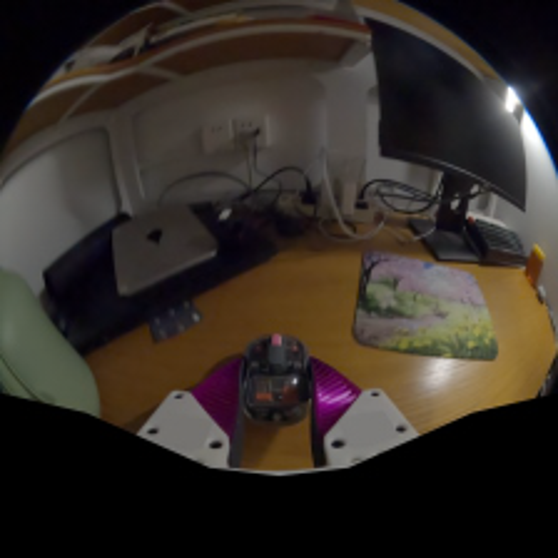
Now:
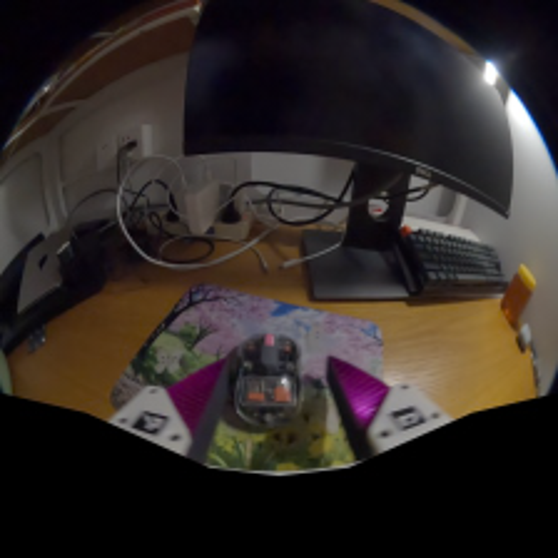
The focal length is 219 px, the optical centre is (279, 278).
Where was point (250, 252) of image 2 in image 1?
[383, 231]
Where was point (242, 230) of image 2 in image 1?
[371, 215]
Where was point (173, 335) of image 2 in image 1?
[377, 283]
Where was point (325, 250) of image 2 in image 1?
[428, 231]
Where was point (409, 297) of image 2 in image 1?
[479, 261]
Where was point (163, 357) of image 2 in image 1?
[381, 298]
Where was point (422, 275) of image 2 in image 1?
[485, 247]
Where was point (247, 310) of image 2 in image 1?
[410, 265]
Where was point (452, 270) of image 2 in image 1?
[498, 245]
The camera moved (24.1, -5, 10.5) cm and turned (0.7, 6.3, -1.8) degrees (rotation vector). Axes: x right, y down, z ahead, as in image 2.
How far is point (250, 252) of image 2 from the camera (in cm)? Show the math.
In image 1: (383, 231)
Lens distortion: too large to triangulate
Depth ≈ 37.3 cm
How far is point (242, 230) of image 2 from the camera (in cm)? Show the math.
In image 1: (371, 215)
Lens distortion: too large to triangulate
Depth ≈ 39.3 cm
